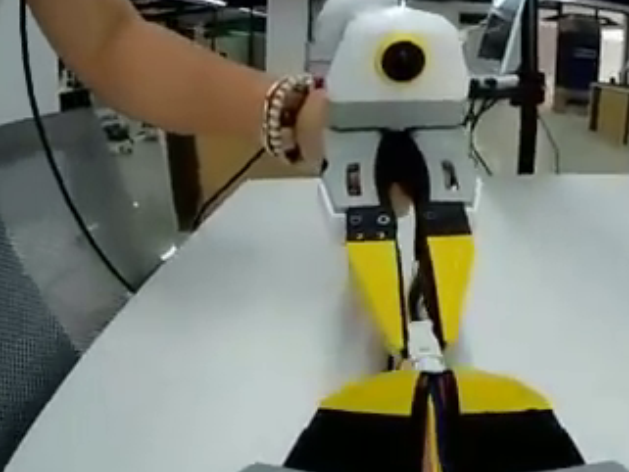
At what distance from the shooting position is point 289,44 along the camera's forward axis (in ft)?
18.981

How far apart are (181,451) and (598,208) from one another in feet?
1.689

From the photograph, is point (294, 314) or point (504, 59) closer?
point (294, 314)

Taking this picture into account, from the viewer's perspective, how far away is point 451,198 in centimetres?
18.5

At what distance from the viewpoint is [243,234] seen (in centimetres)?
45.6

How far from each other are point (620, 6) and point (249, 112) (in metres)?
6.492

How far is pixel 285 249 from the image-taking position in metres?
0.415

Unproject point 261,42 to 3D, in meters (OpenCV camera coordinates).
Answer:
(-0.953, -2.926, 5.910)

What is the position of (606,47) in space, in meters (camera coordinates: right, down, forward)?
(4.040, -2.683, 4.354)

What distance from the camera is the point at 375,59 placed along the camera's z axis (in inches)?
7.55

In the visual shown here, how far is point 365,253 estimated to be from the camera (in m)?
0.170

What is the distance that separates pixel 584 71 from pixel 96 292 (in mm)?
6127

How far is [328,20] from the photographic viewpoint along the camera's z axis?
0.714ft

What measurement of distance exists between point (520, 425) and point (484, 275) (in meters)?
0.275

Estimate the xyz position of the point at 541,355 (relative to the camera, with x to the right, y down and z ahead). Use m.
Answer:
(0.139, 0.081, 0.228)

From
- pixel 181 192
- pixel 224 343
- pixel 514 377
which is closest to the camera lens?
pixel 514 377

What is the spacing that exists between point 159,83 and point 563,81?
5932 millimetres

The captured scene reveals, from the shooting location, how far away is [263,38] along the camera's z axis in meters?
5.904

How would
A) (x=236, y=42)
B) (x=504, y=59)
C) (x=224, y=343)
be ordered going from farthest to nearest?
(x=236, y=42) > (x=504, y=59) > (x=224, y=343)

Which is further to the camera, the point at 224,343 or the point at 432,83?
the point at 224,343

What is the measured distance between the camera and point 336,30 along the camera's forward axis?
0.701 ft

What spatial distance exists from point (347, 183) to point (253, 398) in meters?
0.137

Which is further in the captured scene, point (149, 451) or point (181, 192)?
point (181, 192)
